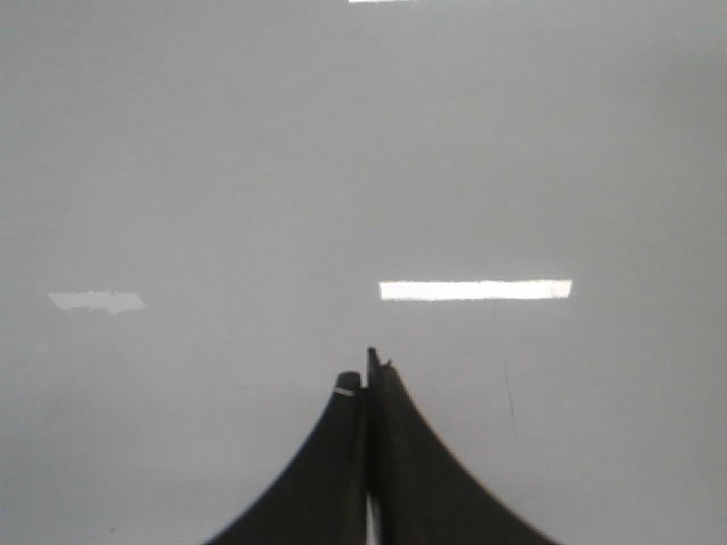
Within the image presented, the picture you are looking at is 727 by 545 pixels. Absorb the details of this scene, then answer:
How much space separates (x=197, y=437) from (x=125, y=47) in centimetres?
29.6

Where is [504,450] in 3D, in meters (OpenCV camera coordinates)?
(0.092, 0.121, 0.357)

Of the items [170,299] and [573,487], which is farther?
[170,299]

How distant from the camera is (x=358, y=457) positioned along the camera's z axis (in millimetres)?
82

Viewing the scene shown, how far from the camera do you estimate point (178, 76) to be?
423mm

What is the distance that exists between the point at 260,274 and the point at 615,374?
0.243m

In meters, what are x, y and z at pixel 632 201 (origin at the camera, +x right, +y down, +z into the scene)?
(0.180, -0.038, 0.372)

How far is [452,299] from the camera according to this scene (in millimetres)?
376

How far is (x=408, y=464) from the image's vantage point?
7.8 centimetres

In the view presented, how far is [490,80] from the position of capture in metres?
0.394

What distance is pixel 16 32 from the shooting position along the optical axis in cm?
44.7

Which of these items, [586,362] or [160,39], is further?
[160,39]

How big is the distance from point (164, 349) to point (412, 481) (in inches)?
13.91

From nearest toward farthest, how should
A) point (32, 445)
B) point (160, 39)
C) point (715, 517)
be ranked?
point (715, 517)
point (32, 445)
point (160, 39)

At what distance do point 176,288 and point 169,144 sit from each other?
0.108 meters

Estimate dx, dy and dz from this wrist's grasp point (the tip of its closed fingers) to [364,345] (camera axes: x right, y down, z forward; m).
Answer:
(0.000, 0.026, 0.262)

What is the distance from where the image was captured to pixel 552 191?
0.379 metres

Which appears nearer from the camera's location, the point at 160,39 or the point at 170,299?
the point at 170,299

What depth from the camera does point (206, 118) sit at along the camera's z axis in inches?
16.38

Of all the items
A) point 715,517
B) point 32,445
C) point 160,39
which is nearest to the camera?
point 715,517

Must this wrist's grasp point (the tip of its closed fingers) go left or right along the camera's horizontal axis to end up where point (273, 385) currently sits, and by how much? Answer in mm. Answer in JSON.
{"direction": "left", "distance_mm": 62}

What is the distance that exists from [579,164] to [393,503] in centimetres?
35.3

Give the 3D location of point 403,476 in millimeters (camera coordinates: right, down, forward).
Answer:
(6, 29, 75)

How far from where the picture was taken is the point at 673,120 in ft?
1.235

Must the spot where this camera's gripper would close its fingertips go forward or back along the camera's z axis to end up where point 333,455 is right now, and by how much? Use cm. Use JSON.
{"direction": "back", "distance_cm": 3.6}

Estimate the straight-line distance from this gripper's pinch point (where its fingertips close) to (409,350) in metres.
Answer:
0.261

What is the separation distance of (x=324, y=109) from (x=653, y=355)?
27.5 cm
